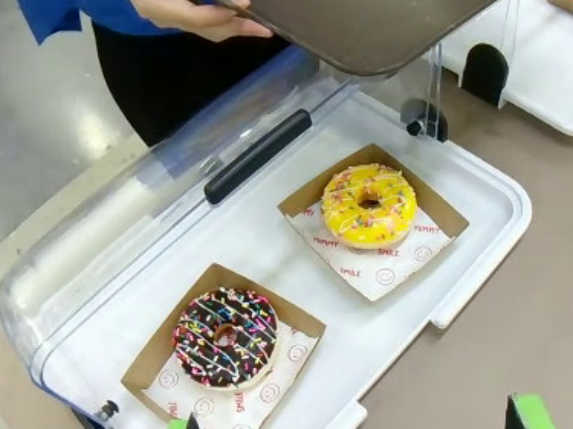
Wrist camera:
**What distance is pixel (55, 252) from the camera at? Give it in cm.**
The depth is 52.0 centimeters.

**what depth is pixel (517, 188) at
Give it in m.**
It's about 0.531 meters away.

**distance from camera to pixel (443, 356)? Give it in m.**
Pixel (443, 356) sits about 0.470 meters away.

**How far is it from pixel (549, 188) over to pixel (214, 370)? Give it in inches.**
approx 15.7 inches

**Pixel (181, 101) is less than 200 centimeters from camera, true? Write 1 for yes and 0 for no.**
1

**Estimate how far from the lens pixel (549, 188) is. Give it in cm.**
It's roughly 55.7 centimeters from the lens.

